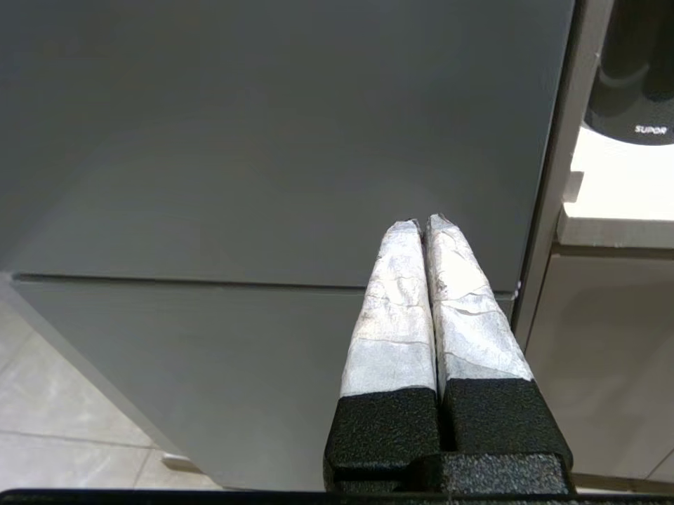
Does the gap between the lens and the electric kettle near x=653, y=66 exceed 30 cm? Yes.
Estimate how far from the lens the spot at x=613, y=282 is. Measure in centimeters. 53.1 cm.
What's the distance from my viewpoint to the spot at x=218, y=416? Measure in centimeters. 80.2 cm.
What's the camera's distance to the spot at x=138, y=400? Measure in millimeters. 804 mm.
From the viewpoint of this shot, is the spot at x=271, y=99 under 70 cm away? Yes.
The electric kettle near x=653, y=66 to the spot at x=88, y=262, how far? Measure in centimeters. 66.2 cm.
